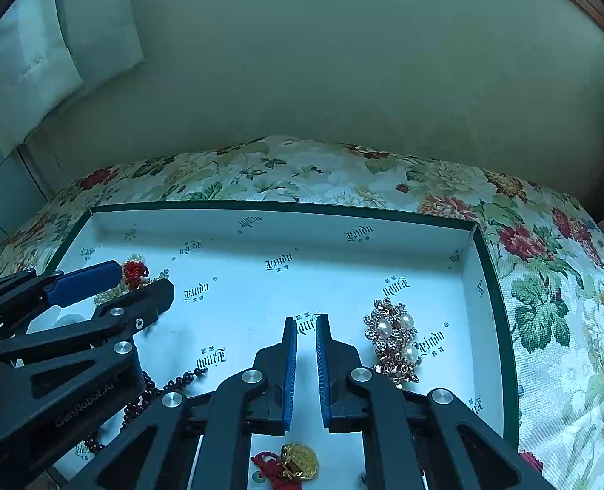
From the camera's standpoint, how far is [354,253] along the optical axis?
0.171 meters

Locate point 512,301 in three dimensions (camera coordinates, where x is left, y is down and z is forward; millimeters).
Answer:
(-150, 38, 137)

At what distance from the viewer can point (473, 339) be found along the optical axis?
121 mm

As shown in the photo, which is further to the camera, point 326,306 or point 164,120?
point 164,120

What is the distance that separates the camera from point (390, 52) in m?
0.255

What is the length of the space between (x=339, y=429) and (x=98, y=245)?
0.266 meters

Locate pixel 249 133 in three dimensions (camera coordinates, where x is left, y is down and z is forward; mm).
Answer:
(79, -170, 367)

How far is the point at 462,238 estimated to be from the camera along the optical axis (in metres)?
0.146

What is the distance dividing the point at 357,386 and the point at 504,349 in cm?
8.5

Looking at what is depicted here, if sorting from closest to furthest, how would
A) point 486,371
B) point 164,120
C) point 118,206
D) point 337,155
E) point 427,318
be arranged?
point 486,371 → point 427,318 → point 118,206 → point 337,155 → point 164,120

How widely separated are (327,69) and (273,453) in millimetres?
388

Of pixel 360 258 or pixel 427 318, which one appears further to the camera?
pixel 360 258

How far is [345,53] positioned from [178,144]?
0.293m

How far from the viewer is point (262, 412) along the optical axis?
63 millimetres

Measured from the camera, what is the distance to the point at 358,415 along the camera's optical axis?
0.060 metres

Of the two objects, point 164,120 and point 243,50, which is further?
point 164,120

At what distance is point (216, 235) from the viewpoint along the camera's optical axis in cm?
18.6

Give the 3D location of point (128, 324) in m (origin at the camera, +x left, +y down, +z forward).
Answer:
(0.072, 0.032, 0.088)

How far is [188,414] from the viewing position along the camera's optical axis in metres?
0.059

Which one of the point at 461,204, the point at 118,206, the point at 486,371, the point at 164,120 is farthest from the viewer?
the point at 164,120

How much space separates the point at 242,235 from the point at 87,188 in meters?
0.391

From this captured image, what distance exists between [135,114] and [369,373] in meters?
0.488

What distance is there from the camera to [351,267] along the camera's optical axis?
0.545ft
